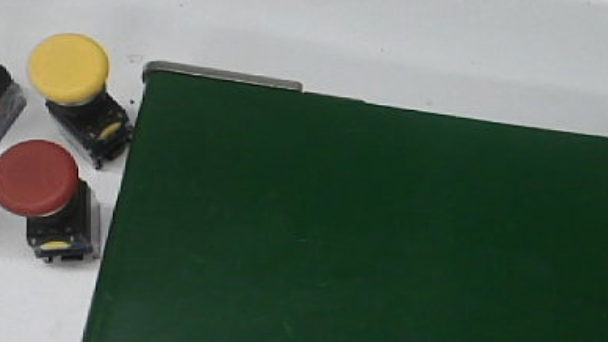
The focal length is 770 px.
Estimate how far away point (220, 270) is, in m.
0.356
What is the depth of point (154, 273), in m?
0.352
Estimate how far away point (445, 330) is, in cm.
35.8
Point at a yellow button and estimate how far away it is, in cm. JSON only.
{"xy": [69, 63], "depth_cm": 37.6}
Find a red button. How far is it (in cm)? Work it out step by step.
Position in the image: (33, 176)
Opposite edges: (34, 140), (34, 215)
Apparent size = 215 - 140 = 75 px
True size: about 3.7 cm
Depth = focal length * true size / apparent size = 770 * 3.7 / 75 = 38.0 cm
